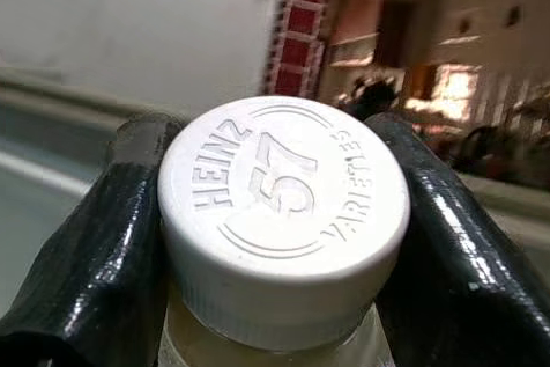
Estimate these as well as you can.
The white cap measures 34 mm across.
